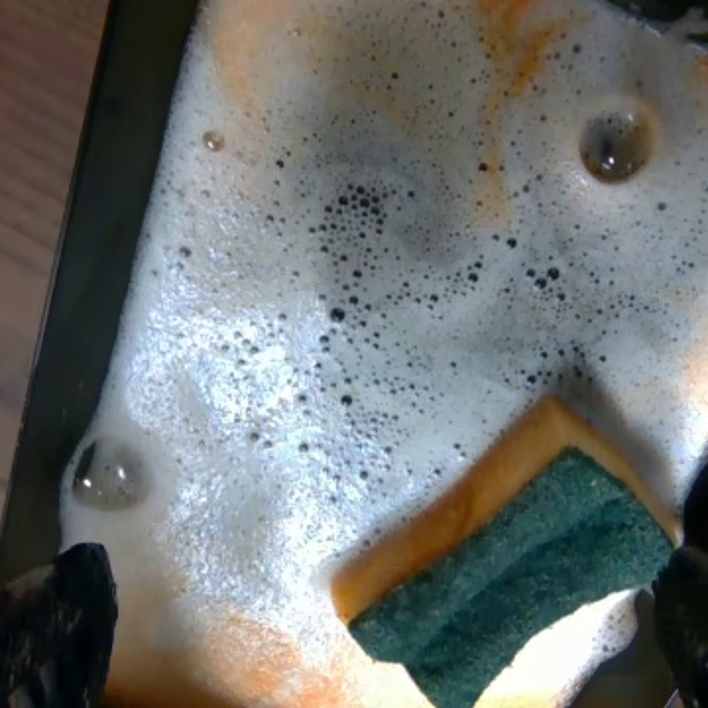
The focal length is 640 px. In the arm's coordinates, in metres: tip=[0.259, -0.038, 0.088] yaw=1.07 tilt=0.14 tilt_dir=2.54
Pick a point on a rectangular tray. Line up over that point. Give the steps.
Rectangular tray: at (402, 258)
Going straight down, the gripper lands at: (379, 371)
Offset right in the image ≈ 0.005 m
Offset up in the image ≈ 0.032 m
Image right, in the arm's axes = (cos(yaw), sin(yaw)) = (cos(1.07), sin(1.07)) = (0.480, 0.877)
Image up, in the arm's axes = (-sin(yaw), cos(yaw)) = (-0.877, 0.480)
Move = offset right × image right + offset up × image up = 0.005 × (0.480, 0.877) + 0.032 × (-0.877, 0.480) = (-0.026, 0.020) m
New position = tip + move = (0.259, -0.038) + (-0.026, 0.020) = (0.233, -0.018) m
Distance to move = √((-0.026)² + 0.020²) = 0.033 m
Lined up before moving (within 0.02 m)? 0.033 ≥ 0.02, so no
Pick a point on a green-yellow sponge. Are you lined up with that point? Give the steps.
Green-yellow sponge: at (524, 573)
Going straight down, the gripper lands at: (379, 371)
Offset right in the image ≈ 0.039 m
Offset up in the image ≈ -0.049 m
Image right, in the arm's axes = (cos(yaw), sin(yaw)) = (cos(1.07), sin(1.07)) = (0.480, 0.877)
Image up, in the arm's axes = (-sin(yaw), cos(yaw)) = (-0.877, 0.480)
Move = offset right × image right + offset up × image up = 0.039 × (0.480, 0.877) + (-0.049) × (-0.877, 0.480) = (0.062, 0.011) m
New position = tip + move = (0.259, -0.038) + (0.062, 0.011) = (0.321, -0.027) m
Distance to move = √(0.062² + 0.011²) = 0.063 m
Lined up (within 0.02 m)? 0.063 ≥ 0.02, so no
